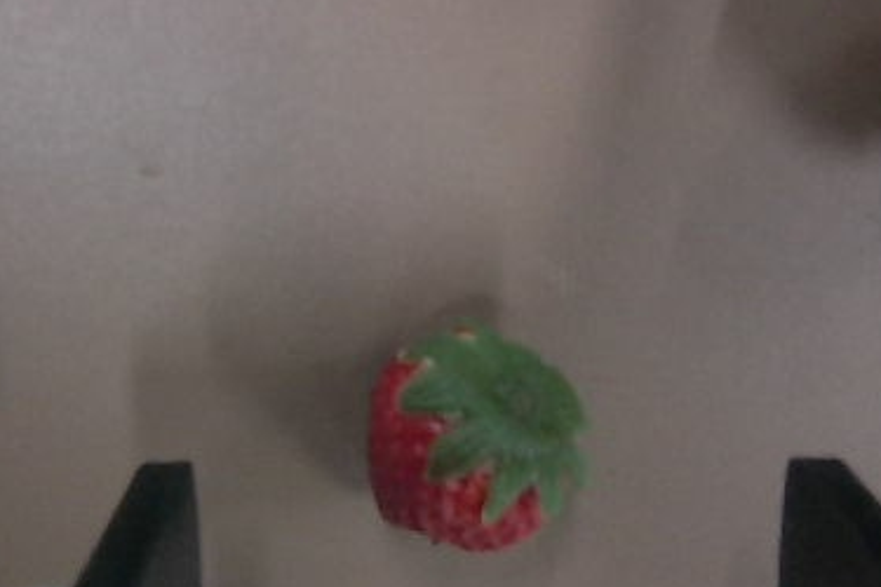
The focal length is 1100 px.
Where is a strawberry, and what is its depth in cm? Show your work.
Location: (475, 463)
Endpoints: (471, 547), (481, 327)
Apparent size = √((481 − 471)² + (547 − 327)²) = 220 px
Actual size ≈ 3.2 cm
Distance from the camera = focal length × actual size / apparent size = 1100 × 3.2 / 220 = 16.0 cm
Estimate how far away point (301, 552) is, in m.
0.179
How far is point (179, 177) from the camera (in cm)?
16.1
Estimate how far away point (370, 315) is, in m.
0.170
